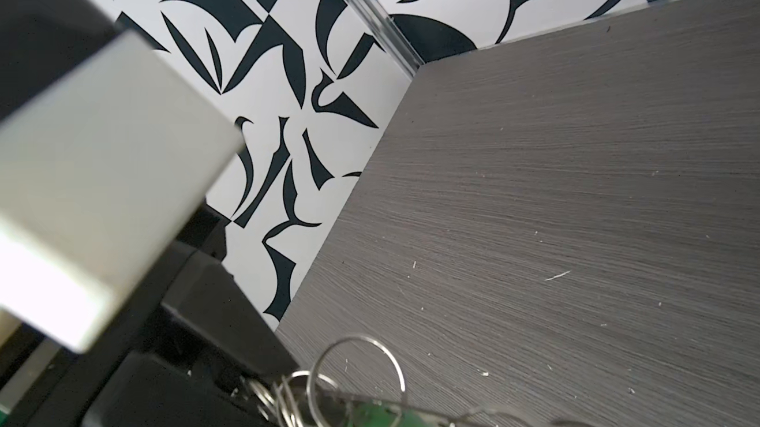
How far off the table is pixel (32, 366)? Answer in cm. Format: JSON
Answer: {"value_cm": 36.4}
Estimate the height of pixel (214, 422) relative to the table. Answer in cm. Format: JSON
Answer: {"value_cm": 32.1}
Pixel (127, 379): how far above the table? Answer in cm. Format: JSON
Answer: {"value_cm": 34.5}
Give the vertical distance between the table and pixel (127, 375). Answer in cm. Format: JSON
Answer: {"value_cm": 34.5}
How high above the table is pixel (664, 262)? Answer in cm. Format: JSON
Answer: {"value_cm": 0.0}
